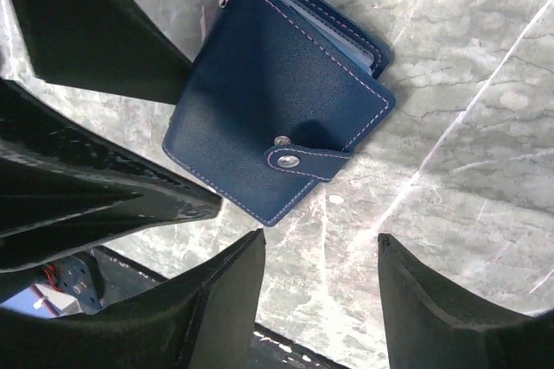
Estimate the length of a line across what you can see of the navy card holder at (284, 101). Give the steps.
Actual span ≈ 8.2 cm
Edge pixels: (202, 49), (352, 153)
Span in the image = sqrt((352 - 202)^2 + (153 - 49)^2) = 183 px
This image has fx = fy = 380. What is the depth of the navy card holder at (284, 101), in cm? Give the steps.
Depth = focal length * actual span / span in the image = 380 * 8.2 / 183 = 17.0 cm
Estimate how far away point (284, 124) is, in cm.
17.2
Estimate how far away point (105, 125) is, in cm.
26.2
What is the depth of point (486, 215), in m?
0.172
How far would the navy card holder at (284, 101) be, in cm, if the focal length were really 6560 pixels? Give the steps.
Depth = focal length * actual span / span in the image = 6560 * 8.2 / 183 = 293.9 cm
